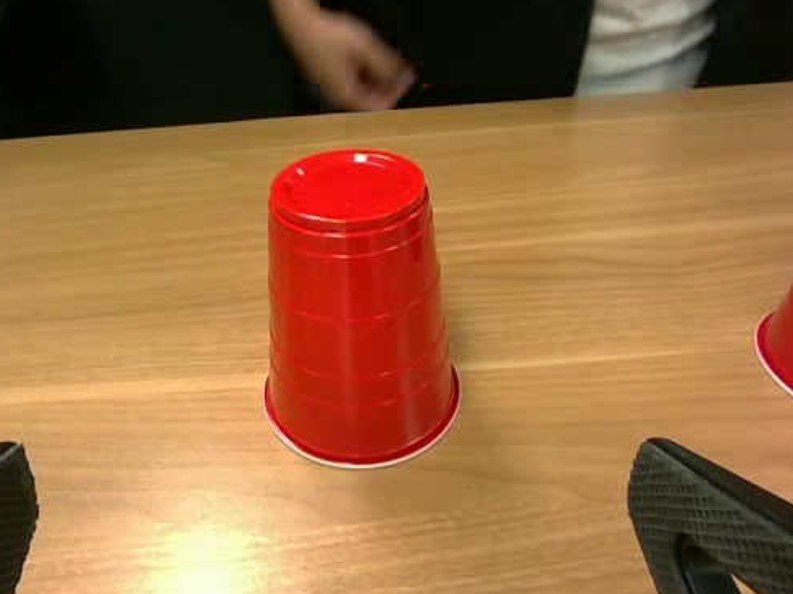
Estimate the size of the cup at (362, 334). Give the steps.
Actual size ≈ 13.6 cm
Edges: (362, 149), (362, 467)
Apparent size = 467 - 149 = 318 px
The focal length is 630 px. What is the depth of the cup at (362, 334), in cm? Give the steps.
Depth = focal length * actual size / apparent size = 630 * 13.6 / 318 = 26.9 cm
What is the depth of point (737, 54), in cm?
62.0
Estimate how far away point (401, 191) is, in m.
0.241
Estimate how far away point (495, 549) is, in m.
0.236
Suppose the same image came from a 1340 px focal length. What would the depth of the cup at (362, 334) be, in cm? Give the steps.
Depth = focal length * actual size / apparent size = 1340 * 13.6 / 318 = 57.3 cm
